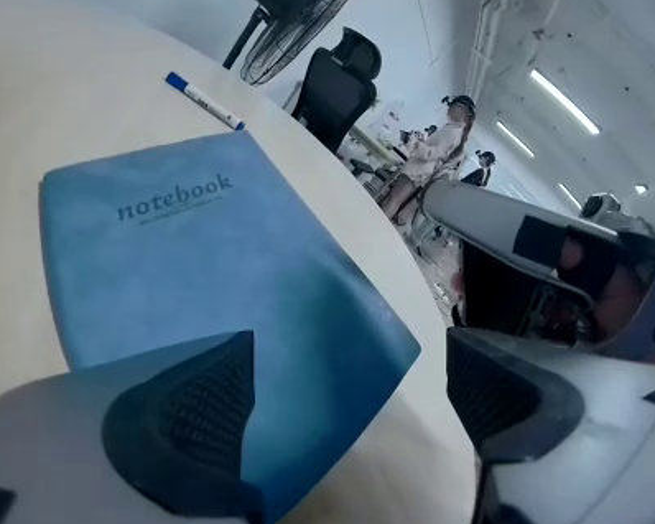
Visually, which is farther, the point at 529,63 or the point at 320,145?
the point at 529,63

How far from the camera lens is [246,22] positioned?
101.4 centimetres

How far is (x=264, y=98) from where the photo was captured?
22.37 inches

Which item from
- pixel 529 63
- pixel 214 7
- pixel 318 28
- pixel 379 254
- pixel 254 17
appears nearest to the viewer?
pixel 379 254

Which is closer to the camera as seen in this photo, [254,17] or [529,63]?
[254,17]

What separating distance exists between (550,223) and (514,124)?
610.4 centimetres

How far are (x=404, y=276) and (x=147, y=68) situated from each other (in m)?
0.52

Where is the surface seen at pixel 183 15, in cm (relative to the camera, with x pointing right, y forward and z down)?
(-77.9, 78.7, -117.8)

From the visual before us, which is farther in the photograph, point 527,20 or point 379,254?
point 527,20

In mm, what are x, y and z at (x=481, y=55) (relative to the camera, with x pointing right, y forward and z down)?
(2380, 2570, -3136)

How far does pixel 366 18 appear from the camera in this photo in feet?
4.82

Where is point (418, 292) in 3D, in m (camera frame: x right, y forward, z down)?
(0.142, 0.380, 0.051)

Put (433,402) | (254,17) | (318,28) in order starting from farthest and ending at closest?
1. (254,17)
2. (318,28)
3. (433,402)

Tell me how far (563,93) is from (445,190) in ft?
14.02

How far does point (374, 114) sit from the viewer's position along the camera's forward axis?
10.085ft

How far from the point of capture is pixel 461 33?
2459mm

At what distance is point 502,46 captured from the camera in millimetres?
2637

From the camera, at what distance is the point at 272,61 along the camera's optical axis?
2.129 ft

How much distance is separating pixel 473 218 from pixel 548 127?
6060 millimetres

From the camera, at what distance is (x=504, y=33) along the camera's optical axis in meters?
2.31

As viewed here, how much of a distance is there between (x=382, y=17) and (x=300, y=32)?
6.110 ft

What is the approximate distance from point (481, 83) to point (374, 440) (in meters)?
5.64

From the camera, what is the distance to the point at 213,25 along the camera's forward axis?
928 mm
